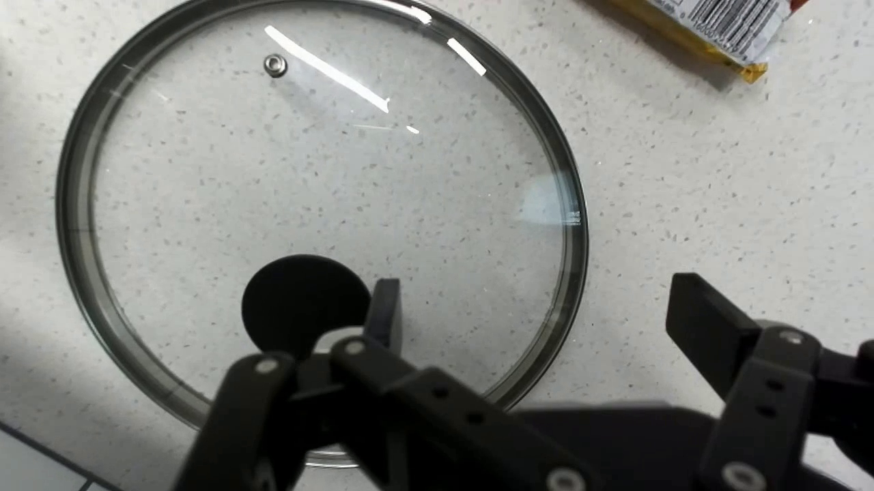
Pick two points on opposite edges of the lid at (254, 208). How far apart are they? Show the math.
True size ≈ 27.6 cm
Edges: (58, 221), (580, 189)
Size in pixels = √((580 - 58)² + (221 - 189)²) = 523 px
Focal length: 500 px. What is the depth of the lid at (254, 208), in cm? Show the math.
Depth = focal length · true size / size in pixels = 500 · 27.6 / 523 = 26.4 cm
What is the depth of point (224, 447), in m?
0.082
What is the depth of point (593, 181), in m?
0.268
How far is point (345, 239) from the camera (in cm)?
27.8
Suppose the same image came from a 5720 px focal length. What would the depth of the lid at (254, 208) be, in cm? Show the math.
Depth = focal length · true size / size in pixels = 5720 · 27.6 / 523 = 301.9 cm
